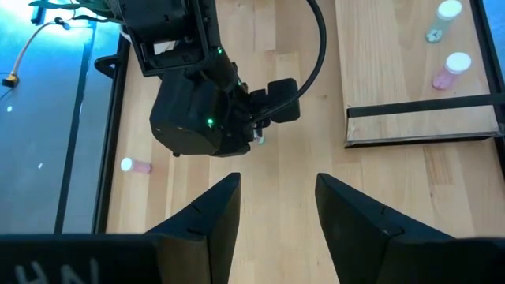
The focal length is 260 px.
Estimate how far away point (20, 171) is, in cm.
187.8
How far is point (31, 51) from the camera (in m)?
2.203
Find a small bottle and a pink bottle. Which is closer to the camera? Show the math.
Small bottle: pixel (458, 62), depth ≈ 32.1 cm
Pink bottle: pixel (132, 165), depth ≈ 49.4 cm
Comparison: 32.1 < 49.4
Closer to the camera: small bottle
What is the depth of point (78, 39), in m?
2.061
